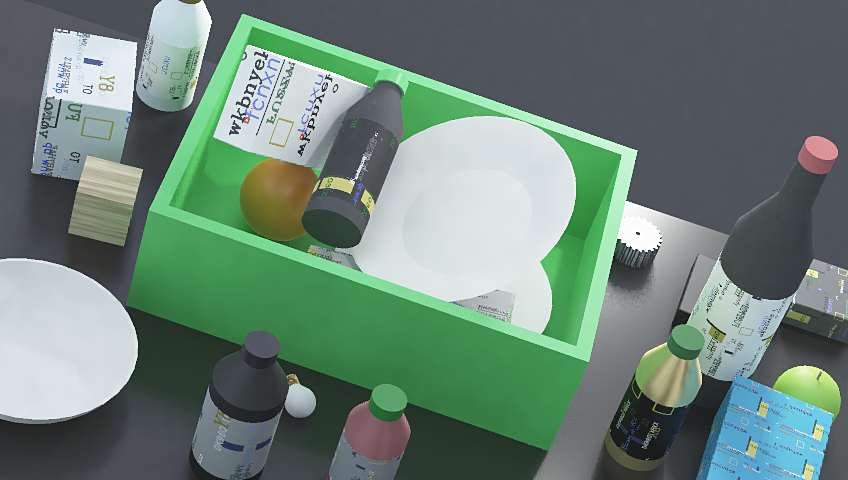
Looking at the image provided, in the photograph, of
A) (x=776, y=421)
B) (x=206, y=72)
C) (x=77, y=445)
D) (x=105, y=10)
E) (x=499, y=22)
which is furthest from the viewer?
(x=499, y=22)

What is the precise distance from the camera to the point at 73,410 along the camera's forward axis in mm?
1917

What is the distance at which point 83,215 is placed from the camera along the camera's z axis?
2.069m

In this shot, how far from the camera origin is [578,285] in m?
2.159

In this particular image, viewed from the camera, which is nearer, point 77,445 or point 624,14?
point 77,445

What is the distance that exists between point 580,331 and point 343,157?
0.860 ft

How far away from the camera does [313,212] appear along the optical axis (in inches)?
79.17

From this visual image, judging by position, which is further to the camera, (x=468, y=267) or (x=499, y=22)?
(x=499, y=22)

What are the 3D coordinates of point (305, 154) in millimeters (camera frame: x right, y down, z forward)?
(-107, -77, 2058)

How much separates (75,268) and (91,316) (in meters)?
0.083

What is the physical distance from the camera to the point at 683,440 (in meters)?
2.099

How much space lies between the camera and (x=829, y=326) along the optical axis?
2.240m

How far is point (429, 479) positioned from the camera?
198.5cm

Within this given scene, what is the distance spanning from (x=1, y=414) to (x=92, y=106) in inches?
13.49

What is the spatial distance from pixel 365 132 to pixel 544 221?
7.06 inches

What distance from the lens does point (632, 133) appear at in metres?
3.863

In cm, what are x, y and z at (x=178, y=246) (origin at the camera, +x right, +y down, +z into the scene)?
(-21.3, 0.6, 198.0)
